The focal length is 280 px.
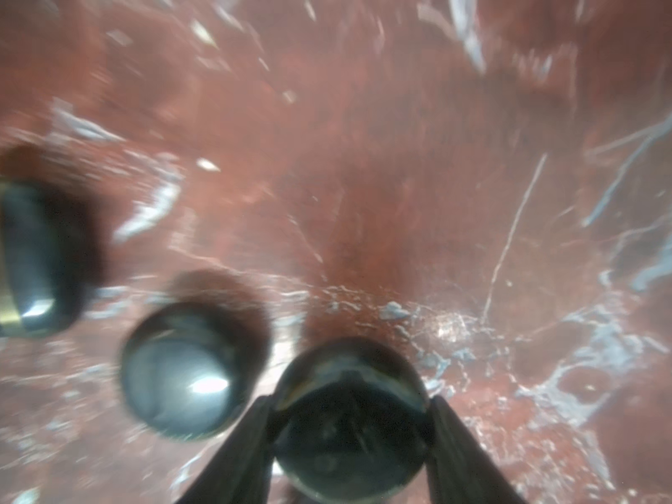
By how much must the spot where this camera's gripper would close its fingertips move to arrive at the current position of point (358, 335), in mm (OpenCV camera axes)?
(5, -18, 18)

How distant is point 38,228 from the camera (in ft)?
0.311

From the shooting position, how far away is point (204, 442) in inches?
5.12

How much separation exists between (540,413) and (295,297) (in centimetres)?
11.1

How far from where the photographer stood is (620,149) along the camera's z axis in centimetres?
9.3

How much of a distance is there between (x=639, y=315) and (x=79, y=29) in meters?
0.224

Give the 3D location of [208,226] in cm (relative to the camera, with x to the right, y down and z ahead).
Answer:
(-4.8, -0.9, 11.0)

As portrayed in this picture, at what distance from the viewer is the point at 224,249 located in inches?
4.38

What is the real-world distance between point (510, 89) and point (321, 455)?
0.122m

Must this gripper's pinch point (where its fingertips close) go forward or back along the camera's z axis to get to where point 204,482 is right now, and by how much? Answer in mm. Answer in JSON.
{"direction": "back", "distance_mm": 33}

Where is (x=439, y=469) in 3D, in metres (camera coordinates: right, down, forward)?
(0.030, 0.058, 0.080)

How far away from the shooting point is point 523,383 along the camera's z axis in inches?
4.44

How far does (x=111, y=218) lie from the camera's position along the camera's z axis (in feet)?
0.368

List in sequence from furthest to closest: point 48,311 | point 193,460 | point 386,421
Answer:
point 193,460 → point 48,311 → point 386,421

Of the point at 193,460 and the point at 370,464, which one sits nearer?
the point at 370,464

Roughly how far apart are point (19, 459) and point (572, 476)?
0.252m

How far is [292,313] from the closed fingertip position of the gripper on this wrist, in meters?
0.039

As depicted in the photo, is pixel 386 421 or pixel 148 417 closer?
pixel 386 421

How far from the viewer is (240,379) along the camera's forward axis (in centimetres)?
10.2

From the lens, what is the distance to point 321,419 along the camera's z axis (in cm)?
8.0

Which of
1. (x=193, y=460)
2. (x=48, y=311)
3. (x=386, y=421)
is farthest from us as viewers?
(x=193, y=460)

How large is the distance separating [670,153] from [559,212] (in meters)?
0.039

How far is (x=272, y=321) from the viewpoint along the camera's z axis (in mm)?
116

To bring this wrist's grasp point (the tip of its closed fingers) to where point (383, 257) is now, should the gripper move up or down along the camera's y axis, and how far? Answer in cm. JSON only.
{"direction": "up", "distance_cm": 4.8}

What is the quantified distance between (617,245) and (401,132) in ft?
0.289

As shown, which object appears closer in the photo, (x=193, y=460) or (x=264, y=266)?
(x=264, y=266)

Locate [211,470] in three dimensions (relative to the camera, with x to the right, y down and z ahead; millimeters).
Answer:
(-28, 46, 66)
